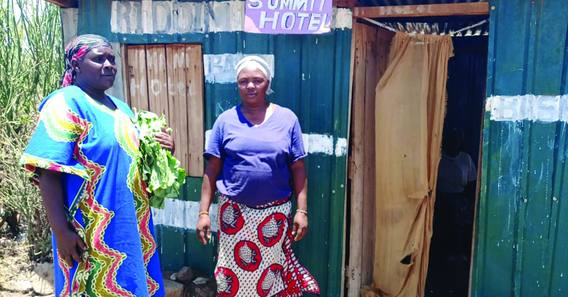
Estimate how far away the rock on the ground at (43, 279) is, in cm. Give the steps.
Edge pixels: (44, 262), (44, 295)
Physical size ≈ 31.7 cm
Size in the image = 295 - 262 = 33 px
Focal length ≈ 460 px
Distance from the camera = focal length · physical size / size in the image = 460 · 31.7 / 33 = 441.9 cm
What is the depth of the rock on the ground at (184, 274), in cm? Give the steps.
Edge pixels: (176, 276), (195, 276)
Physical size ≈ 16.9 cm
Size in the image = 195 - 176 = 19 px
Distance from the camera = focal length · physical size / size in the image = 460 · 16.9 / 19 = 409.2 cm
